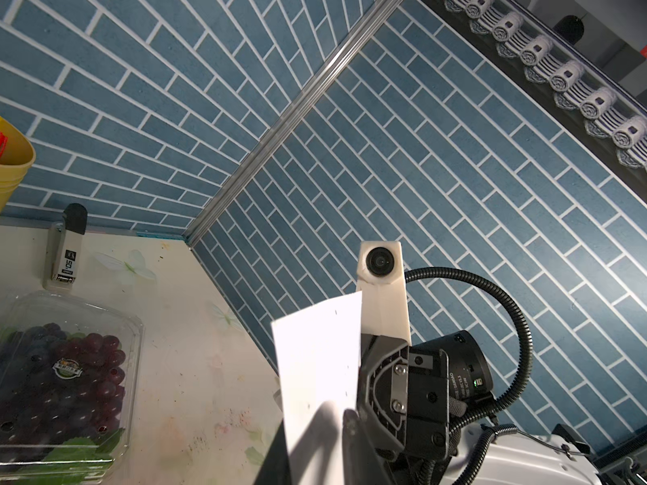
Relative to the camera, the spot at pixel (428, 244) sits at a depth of 66.1 cm.
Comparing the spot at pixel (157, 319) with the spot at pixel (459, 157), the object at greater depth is the spot at pixel (459, 157).
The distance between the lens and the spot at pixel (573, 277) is 58.3 cm.
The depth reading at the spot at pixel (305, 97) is 74.0 cm.
